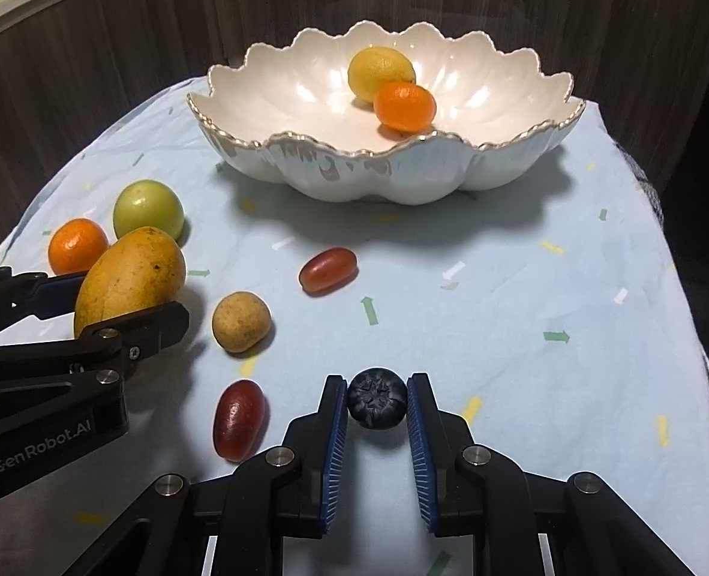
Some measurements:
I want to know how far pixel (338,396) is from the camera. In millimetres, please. 106
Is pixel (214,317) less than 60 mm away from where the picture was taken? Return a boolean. false
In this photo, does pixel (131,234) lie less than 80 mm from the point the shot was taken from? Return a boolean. false
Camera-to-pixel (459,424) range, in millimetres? 89
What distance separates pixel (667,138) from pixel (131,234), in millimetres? 856
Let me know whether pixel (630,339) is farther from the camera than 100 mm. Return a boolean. true
